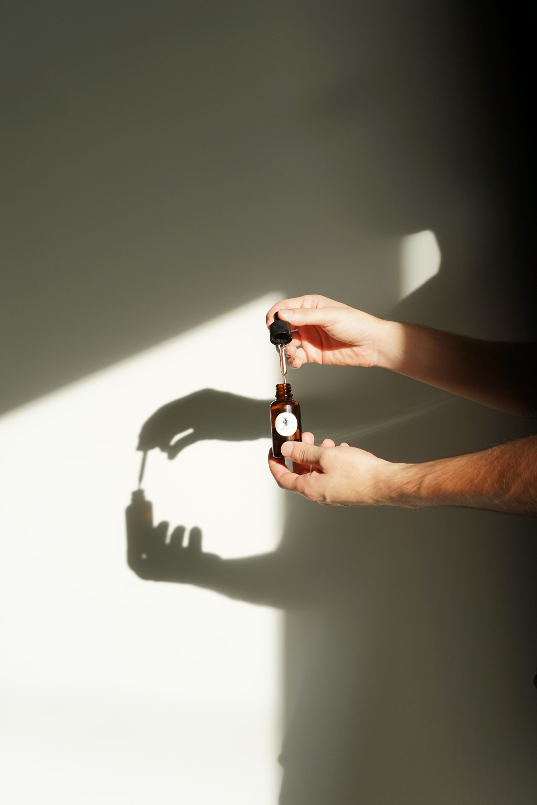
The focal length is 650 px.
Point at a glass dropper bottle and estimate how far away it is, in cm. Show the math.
Location: (284, 394)
Edges: (276, 313), (282, 456)
Span in pixels = sqrt((282 - 276)**2 + (456 - 313)**2) = 143 px
Real span ~ 14.2 cm
Distance from the camera = focal length * real span / span in pixels = 650 * 14.2 / 143 = 64.5 cm
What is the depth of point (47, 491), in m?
0.750
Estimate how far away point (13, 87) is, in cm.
77.2
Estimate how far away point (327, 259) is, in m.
0.767
